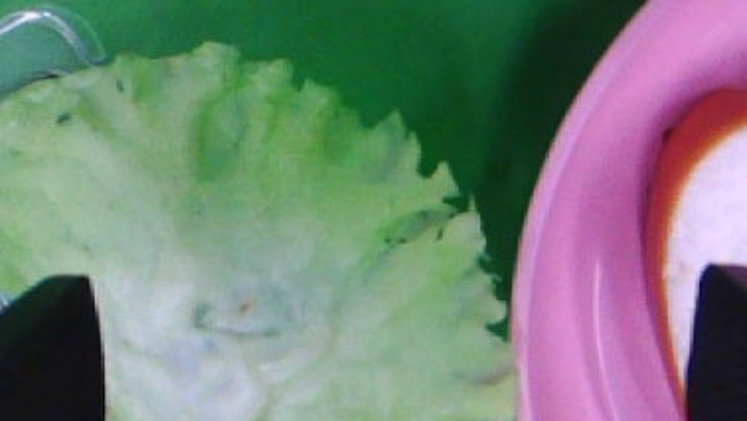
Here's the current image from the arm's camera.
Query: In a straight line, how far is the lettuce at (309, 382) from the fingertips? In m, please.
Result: 0.055 meters
